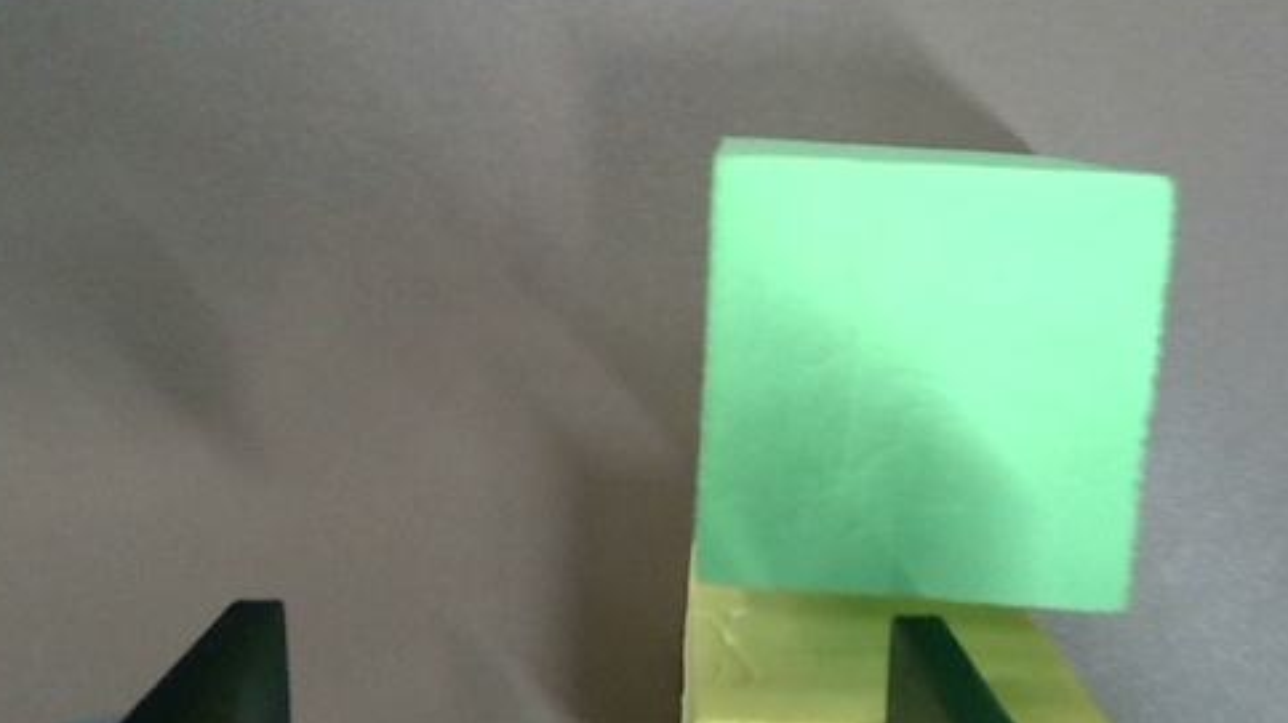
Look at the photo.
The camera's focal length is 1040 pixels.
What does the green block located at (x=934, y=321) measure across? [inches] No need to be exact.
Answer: ~2 inches
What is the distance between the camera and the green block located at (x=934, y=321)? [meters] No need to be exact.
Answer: ~0.13 meters
